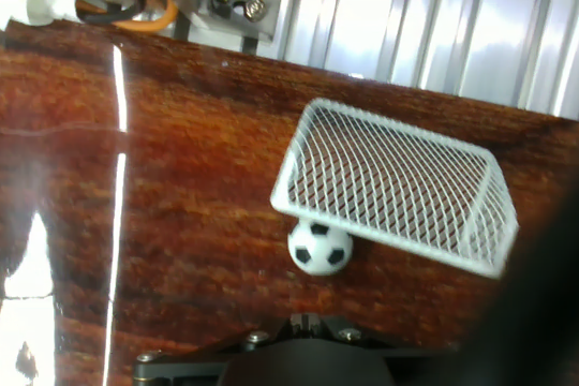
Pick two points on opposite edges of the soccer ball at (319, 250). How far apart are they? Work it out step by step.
Physical span ≈ 3.3 cm
Opposite edges: (289, 242), (349, 258)
Span in pixels = √((349 − 289)² + (258 − 242)²) = 62 px
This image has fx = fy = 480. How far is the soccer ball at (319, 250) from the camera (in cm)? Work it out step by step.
Distance from the camera = focal length × physical span ÷ span in pixels = 480 × 3.3 ÷ 62 = 25.5 cm
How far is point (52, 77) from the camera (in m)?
0.279
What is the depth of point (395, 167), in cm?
27.8
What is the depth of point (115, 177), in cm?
28.3
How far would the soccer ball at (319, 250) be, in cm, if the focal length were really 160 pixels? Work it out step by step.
Distance from the camera = focal length × physical span ÷ span in pixels = 160 × 3.3 ÷ 62 = 8.5 cm
